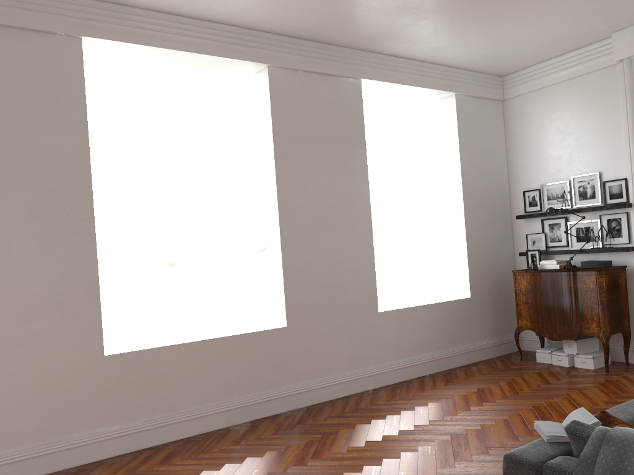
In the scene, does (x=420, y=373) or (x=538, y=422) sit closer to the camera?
(x=538, y=422)

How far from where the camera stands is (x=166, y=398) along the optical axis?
5.05m

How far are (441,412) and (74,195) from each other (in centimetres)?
391

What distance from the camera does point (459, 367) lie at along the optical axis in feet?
23.6

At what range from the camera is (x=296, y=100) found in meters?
6.01

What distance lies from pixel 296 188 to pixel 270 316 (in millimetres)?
13043

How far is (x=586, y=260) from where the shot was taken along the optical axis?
7120 mm

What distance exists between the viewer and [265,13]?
5.34m

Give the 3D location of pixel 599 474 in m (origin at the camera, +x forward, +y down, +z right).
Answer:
(2.19, 0.90, 1.12)

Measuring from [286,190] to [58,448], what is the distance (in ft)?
10.5

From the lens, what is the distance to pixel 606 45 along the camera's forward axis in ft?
22.0

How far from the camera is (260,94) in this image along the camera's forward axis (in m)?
5.99

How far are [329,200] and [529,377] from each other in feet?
10.2

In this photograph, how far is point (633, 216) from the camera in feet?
21.6

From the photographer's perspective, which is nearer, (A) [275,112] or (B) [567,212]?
(A) [275,112]

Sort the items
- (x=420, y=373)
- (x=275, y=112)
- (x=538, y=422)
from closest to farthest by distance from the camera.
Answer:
(x=538, y=422) < (x=275, y=112) < (x=420, y=373)

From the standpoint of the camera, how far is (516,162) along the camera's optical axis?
25.9 ft

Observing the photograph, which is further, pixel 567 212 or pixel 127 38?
pixel 567 212

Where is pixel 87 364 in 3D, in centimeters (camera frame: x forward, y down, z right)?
(468, 98, -196)

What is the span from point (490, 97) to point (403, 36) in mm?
2234

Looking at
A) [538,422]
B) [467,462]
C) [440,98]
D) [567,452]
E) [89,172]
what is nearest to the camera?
[567,452]

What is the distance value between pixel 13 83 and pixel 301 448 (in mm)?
3834

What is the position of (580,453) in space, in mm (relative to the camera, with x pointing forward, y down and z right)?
(2426, 903, 1164)
